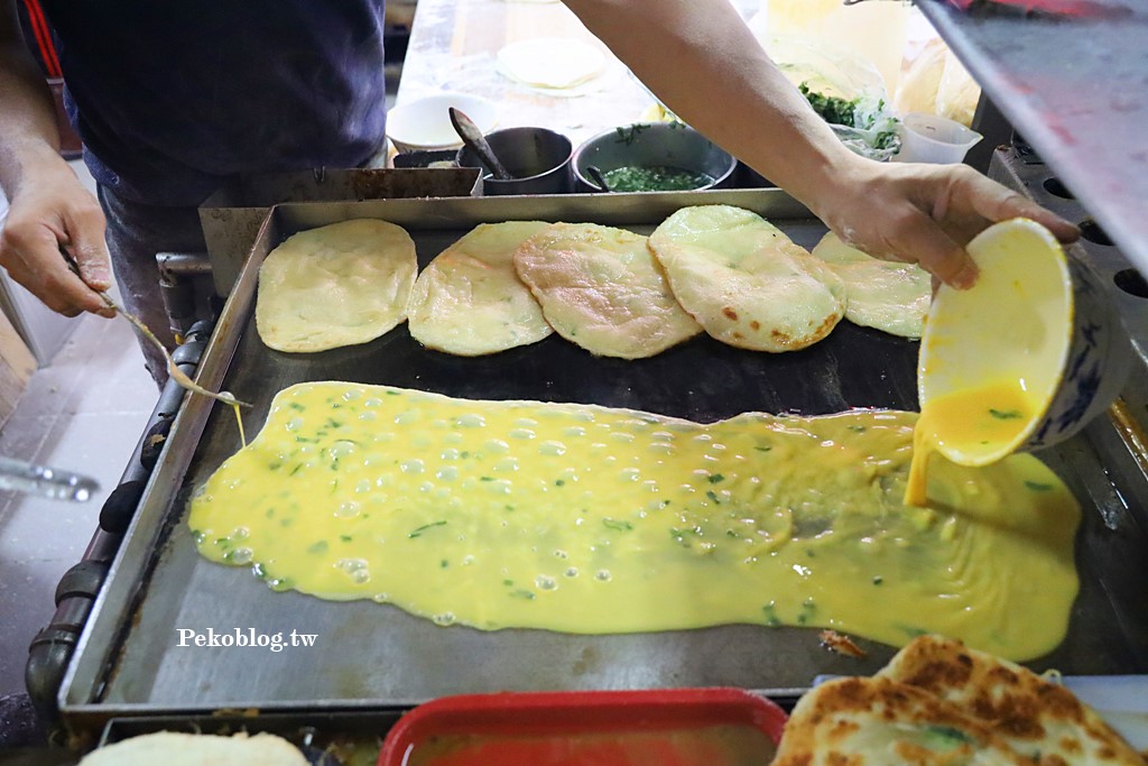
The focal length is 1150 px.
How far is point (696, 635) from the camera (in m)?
0.752
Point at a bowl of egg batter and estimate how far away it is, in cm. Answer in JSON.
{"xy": [1018, 349], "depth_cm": 73.2}
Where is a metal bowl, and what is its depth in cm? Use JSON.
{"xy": [653, 153], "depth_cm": 118.1}
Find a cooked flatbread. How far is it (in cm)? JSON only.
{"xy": [747, 278], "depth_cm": 98.6}
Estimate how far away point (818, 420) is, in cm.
87.7
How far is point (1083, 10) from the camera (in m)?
0.693
